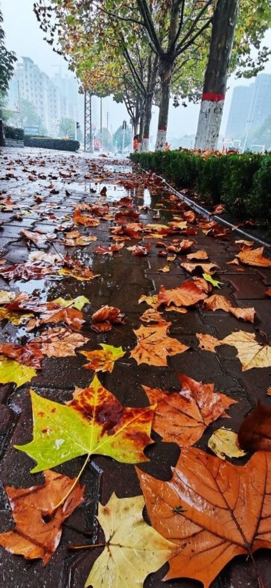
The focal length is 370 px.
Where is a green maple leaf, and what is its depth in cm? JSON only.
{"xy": [87, 428], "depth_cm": 50.1}
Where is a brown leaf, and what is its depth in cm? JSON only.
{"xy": [186, 410], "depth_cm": 52.9}
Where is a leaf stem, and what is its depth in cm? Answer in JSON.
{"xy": [69, 490], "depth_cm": 46.4}
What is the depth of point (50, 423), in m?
0.50
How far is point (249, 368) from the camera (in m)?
0.59
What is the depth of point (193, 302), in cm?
70.9
